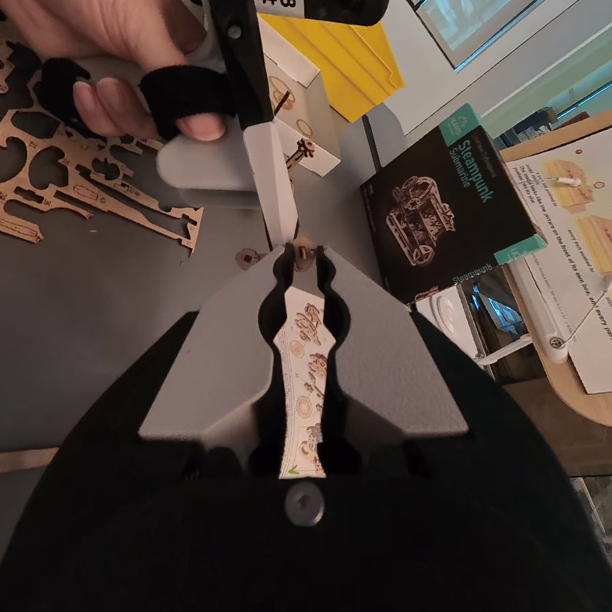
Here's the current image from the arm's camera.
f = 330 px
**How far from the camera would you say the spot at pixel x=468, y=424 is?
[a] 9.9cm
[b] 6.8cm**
b

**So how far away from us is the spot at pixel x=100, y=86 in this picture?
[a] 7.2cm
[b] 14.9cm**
b

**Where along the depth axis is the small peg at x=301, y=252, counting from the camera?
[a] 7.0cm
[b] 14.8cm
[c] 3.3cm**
b

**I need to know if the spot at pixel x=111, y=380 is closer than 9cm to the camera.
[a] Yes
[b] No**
b

